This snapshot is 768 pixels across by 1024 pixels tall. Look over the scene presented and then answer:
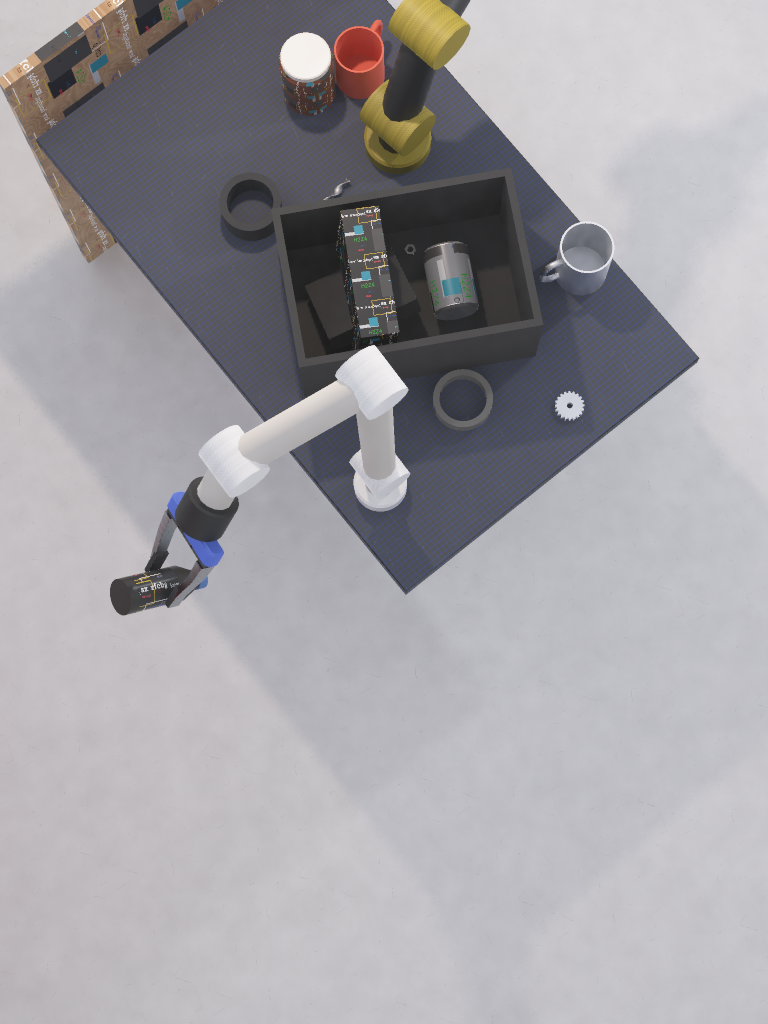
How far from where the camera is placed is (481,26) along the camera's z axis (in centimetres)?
384.4

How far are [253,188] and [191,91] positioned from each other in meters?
0.206

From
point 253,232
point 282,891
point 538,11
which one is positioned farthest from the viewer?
point 538,11

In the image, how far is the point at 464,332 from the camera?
290.7 centimetres

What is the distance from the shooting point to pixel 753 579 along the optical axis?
3610mm

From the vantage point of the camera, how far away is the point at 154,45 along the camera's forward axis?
3.169 meters

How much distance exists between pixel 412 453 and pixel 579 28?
4.075 ft

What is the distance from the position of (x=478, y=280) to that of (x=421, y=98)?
31.5cm

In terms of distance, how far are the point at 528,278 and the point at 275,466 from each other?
0.897 meters

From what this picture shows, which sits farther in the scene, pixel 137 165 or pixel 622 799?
pixel 622 799

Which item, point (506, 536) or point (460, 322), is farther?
point (506, 536)

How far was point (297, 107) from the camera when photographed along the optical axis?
10.282 ft

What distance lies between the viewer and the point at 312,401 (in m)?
2.419

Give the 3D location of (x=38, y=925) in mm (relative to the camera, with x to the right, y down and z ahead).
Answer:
(-635, 760, 3490)

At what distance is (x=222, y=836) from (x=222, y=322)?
1.007 meters

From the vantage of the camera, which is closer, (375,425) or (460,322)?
(375,425)

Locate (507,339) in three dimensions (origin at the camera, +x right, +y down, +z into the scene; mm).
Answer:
(192, -268, 2951)

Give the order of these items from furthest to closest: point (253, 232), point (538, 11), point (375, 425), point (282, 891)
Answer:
point (538, 11)
point (282, 891)
point (253, 232)
point (375, 425)

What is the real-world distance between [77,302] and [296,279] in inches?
30.76

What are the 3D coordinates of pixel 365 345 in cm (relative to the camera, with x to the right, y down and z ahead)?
(-2.9, -25.8, 293.6)

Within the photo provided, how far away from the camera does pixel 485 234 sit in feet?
10.218

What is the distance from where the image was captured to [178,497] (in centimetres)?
256.7

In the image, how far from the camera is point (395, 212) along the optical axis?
9.931 feet
